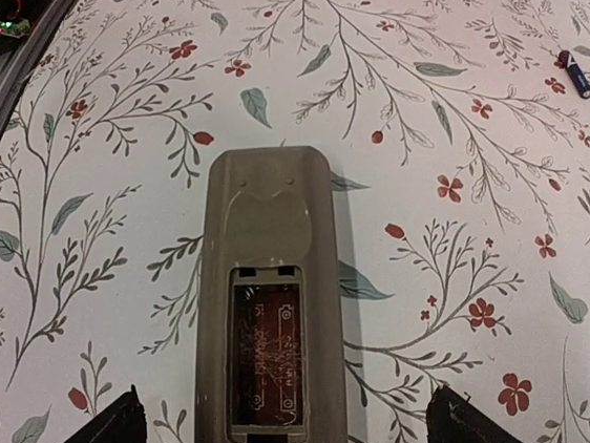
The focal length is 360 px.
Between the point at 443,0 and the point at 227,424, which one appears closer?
the point at 227,424

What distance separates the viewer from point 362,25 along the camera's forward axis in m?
0.210

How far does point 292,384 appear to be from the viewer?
0.104 m

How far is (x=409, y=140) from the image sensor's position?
0.540 ft

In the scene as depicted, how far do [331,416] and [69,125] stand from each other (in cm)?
20.6

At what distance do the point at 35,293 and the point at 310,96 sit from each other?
169 millimetres

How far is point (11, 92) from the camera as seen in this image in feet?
0.676

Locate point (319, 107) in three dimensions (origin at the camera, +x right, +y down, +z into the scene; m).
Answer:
(0.013, -0.058, 0.175)

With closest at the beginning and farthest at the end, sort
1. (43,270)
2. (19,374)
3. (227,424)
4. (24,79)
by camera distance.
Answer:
(227,424) < (19,374) < (43,270) < (24,79)

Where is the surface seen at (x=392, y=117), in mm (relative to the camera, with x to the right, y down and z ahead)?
(49, -53, 172)

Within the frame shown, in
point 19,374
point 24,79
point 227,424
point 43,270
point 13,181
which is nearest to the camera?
point 227,424

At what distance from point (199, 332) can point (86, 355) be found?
58mm

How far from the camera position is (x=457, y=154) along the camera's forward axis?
0.526 feet

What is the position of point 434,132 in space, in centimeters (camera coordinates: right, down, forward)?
(7.0, -4.4, 16.7)

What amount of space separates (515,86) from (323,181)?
0.501ft

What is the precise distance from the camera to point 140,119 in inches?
7.02

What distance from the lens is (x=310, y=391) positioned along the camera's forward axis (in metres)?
0.099

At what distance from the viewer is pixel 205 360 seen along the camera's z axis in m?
0.106

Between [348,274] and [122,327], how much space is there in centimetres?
9.3

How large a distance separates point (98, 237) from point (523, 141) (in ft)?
0.723

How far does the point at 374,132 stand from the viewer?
0.167 meters

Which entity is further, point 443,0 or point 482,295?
point 443,0

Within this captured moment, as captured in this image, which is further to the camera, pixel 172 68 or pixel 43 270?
pixel 172 68
